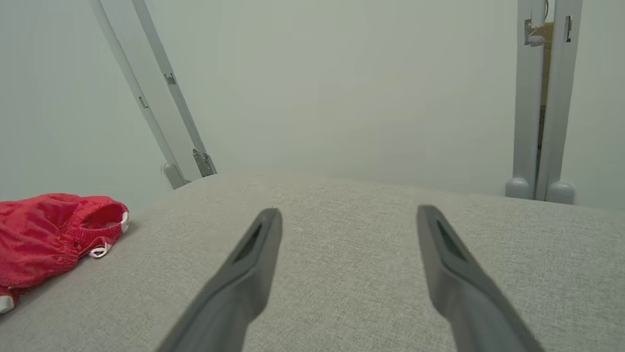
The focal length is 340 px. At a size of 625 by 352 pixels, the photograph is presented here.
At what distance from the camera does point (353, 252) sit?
12.12 inches

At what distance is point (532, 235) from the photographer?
27.4cm

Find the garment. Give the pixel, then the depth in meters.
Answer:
(22, 246), 0.395 meters

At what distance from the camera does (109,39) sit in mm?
1011

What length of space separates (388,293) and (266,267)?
0.189 meters

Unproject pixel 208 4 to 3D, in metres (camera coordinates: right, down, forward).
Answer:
(-0.259, -0.434, 0.888)

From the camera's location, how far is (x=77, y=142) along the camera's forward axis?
38.16 inches

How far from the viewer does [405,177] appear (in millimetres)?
746

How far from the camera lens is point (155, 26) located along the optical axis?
1072 mm

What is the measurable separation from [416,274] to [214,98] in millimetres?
930

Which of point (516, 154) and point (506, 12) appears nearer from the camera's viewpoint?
point (506, 12)

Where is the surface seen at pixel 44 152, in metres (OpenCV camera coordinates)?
(-0.693, -0.060, 0.917)

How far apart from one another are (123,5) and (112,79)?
22.2 cm

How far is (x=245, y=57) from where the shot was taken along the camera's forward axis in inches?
35.06

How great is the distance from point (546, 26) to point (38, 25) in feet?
3.666

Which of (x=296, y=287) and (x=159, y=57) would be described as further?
(x=159, y=57)

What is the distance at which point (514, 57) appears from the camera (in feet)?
1.692

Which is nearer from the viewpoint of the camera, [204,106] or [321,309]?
[321,309]
